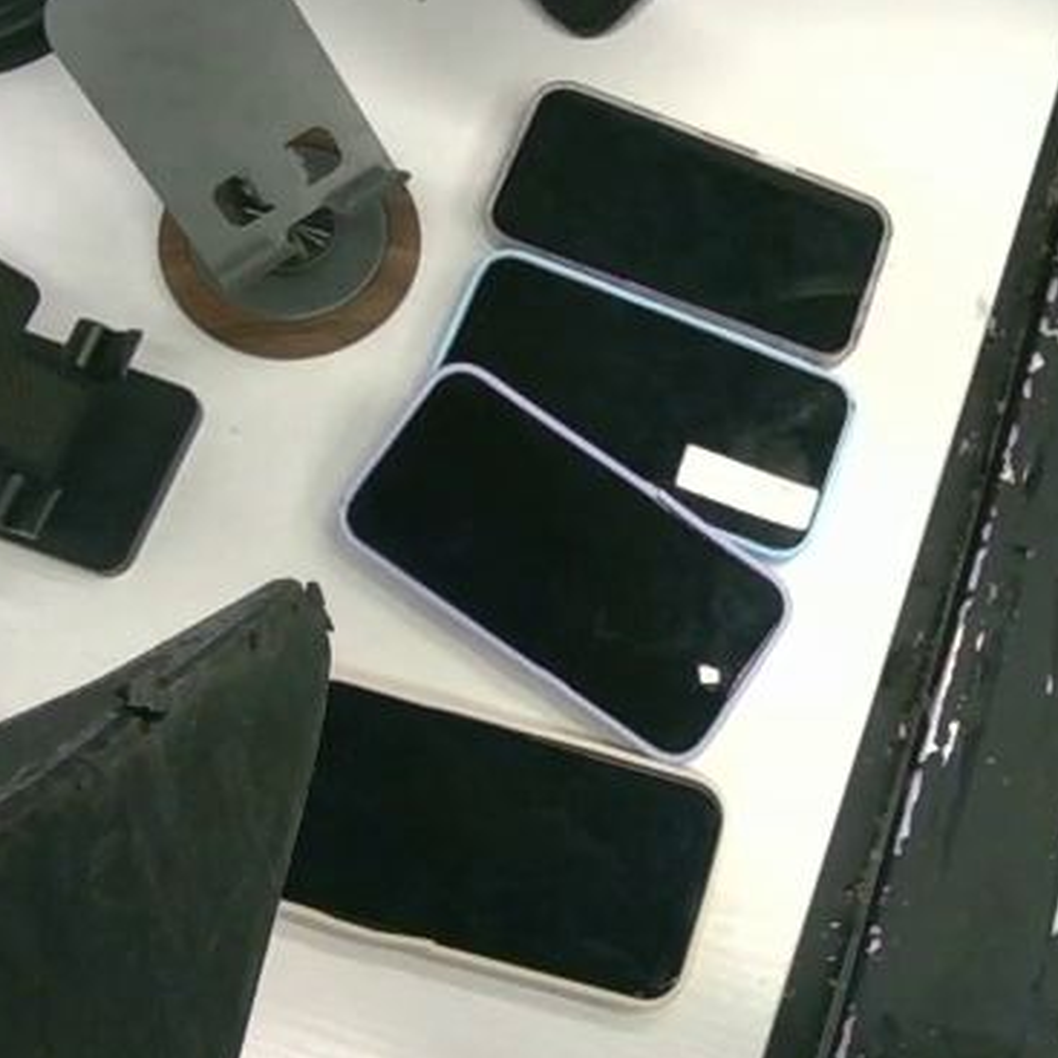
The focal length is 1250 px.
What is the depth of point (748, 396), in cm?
46.2
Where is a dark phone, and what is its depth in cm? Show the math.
Pixel: (497, 846)
Opposite edges: (475, 955), (532, 738)
Apparent size = sqrt((532 - 475)^2 + (955 - 738)^2) = 224 px
Actual size ≈ 6.9 cm
Distance from the camera = focal length * actual size / apparent size = 1250 * 6.9 / 224 = 38.5 cm
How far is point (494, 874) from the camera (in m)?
0.40
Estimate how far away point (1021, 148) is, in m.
0.53
